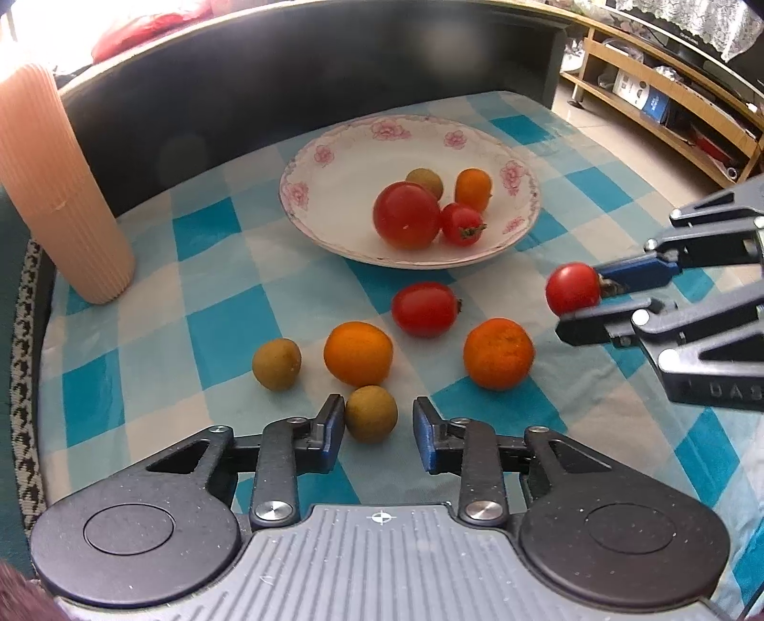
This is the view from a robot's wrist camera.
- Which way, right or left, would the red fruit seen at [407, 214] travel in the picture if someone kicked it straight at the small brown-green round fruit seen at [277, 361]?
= left
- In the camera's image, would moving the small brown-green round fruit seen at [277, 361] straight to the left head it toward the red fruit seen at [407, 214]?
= no
